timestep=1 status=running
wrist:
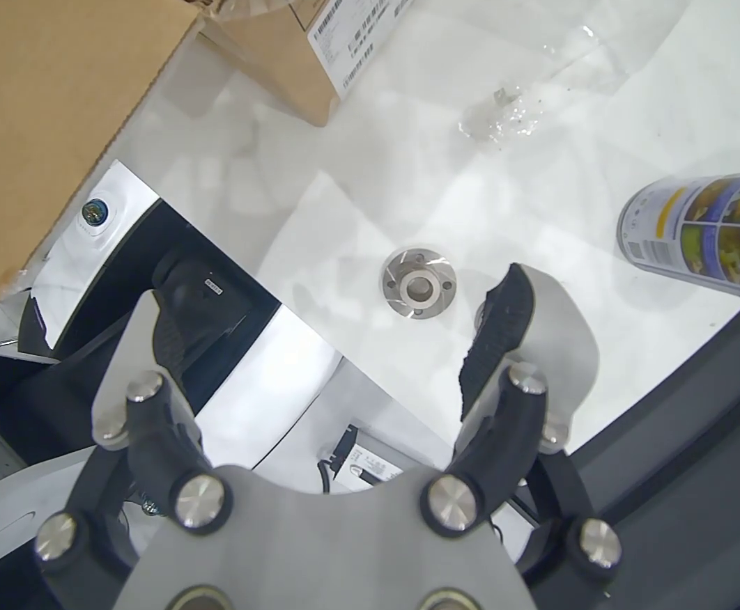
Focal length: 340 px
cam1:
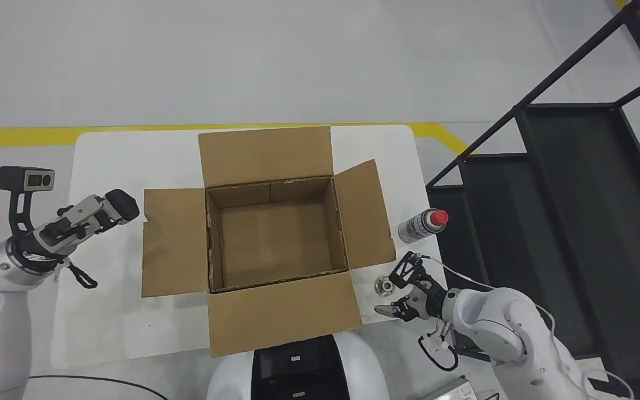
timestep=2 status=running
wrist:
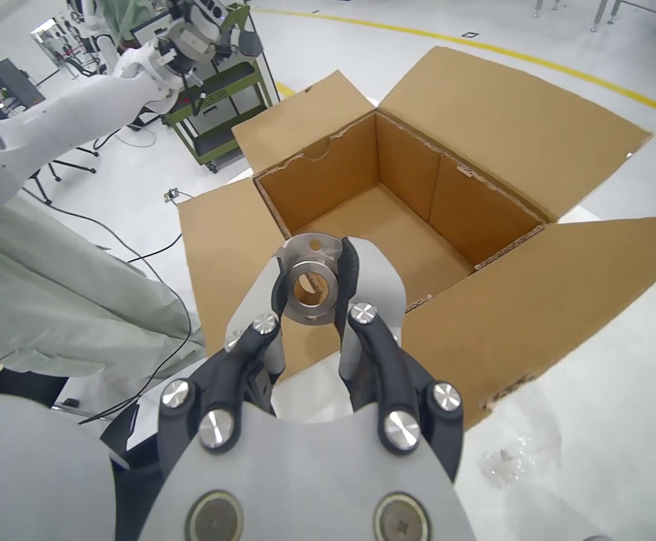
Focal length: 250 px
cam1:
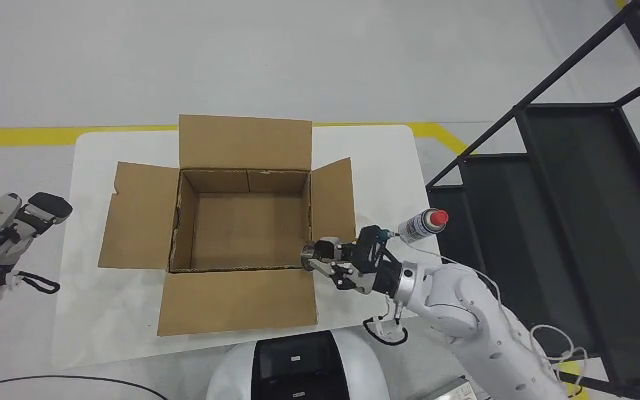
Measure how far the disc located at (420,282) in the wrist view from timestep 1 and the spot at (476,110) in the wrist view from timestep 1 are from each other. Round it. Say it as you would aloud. Thirteen centimetres.
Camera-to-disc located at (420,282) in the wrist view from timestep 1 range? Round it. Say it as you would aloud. Twenty-six centimetres.
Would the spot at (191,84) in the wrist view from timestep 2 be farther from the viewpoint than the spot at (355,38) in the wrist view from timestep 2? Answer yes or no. No.
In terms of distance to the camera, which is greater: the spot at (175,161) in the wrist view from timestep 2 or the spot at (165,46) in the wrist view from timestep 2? The spot at (175,161) in the wrist view from timestep 2.
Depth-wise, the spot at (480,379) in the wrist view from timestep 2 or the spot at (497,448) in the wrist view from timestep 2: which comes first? The spot at (480,379) in the wrist view from timestep 2.
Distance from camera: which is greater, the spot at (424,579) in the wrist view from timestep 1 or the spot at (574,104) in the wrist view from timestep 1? The spot at (574,104) in the wrist view from timestep 1.
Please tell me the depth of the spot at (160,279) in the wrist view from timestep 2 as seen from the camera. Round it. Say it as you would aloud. One hundred forty-two centimetres.
